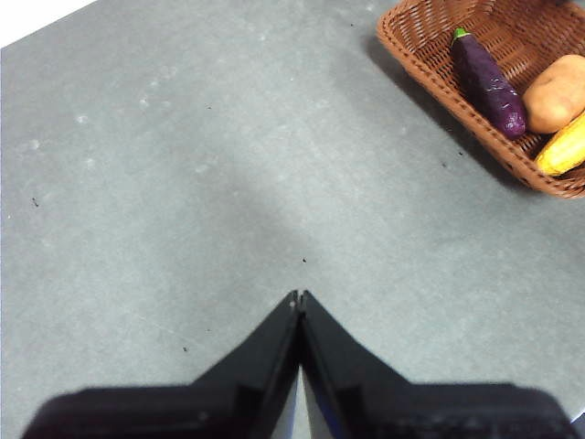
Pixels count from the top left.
Depth to the orange-brown potato at (559, 91), please.
a) 23.8 cm b) 13.1 cm c) 7.2 cm d) 43.0 cm
d
The spot at pixel (533, 234) — depth?
a) 28.7 cm b) 42.9 cm
b
Tell me the distance from the camera to the purple eggplant at (486, 82).
a) 28.9 cm b) 18.1 cm c) 11.3 cm d) 46.1 cm
d
Quick one: the spot at pixel (350, 260) or the basket at (430, 55), which is farther out from the camera?
a) the basket at (430, 55) b) the spot at pixel (350, 260)
a
How far back from the lens is the spot at pixel (31, 211)?
a) 74.2 cm b) 49.5 cm
b
How much is the distance from the basket at (430, 55) to the orange-brown potato at (559, 91)?
a) 16.2 cm b) 11.4 cm
a
